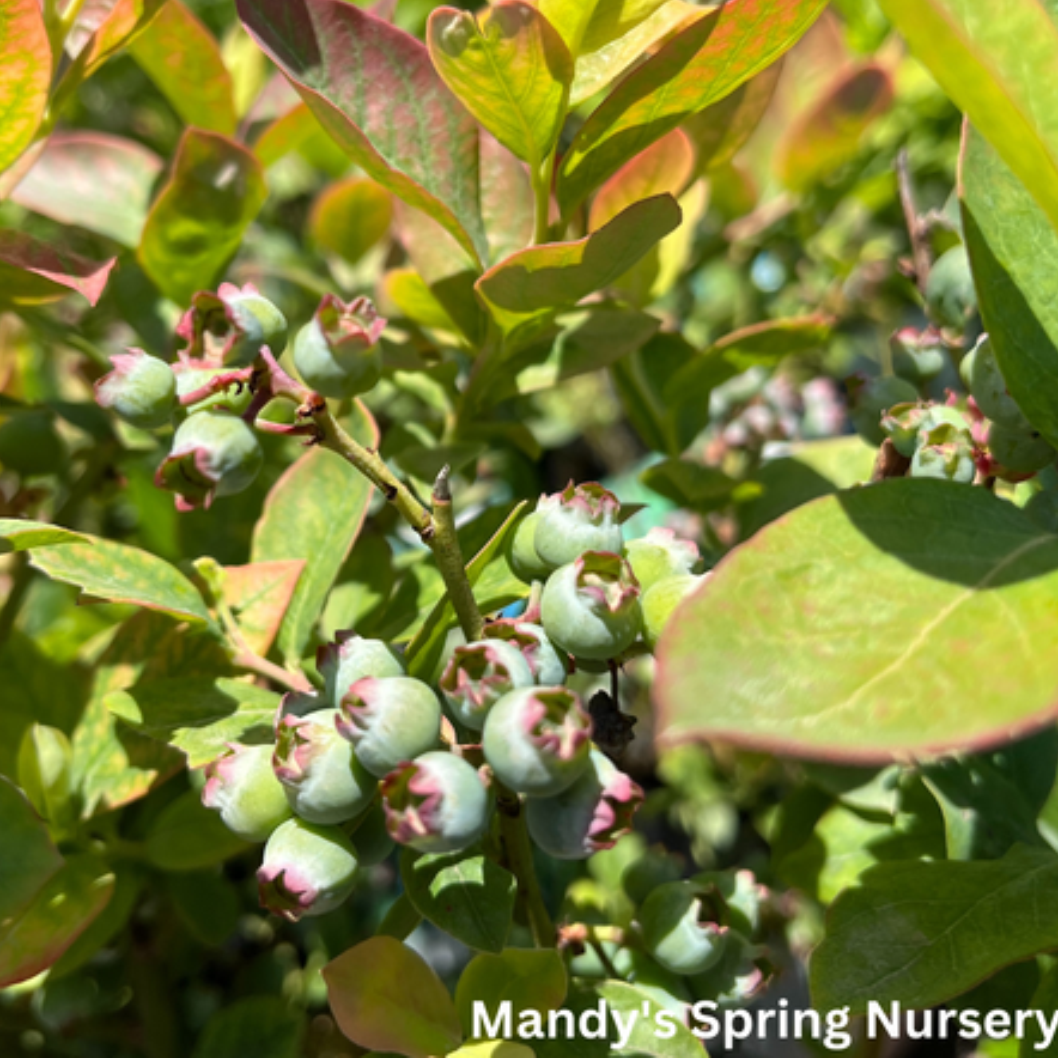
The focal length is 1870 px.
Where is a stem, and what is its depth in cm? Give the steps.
Position in the image: (523, 867)
Edge pixels: (501, 783), (549, 949)
Size in pixels = √((549 − 501)² + (949 − 783)²) = 173 px
Real size ≈ 1.7 cm
Depth = focal length × real size ÷ size in pixels = 1870 × 1.7 ÷ 173 = 18.4 cm
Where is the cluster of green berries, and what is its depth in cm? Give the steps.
Position in the image: (458, 726)
Edge pixels: (262, 865), (692, 563)
Size in pixels = √((692 − 262)² + (865 − 563)²) = 525 px
Real size ≈ 4.6 cm
Depth = focal length × real size ÷ size in pixels = 1870 × 4.6 ÷ 525 = 16.4 cm
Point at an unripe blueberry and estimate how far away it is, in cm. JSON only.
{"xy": [585, 812], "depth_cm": 16.1}
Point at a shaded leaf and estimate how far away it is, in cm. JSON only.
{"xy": [374, 101], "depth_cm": 19.6}
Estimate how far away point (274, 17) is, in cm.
19.1
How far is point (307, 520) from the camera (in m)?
0.206
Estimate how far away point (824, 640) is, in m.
0.144
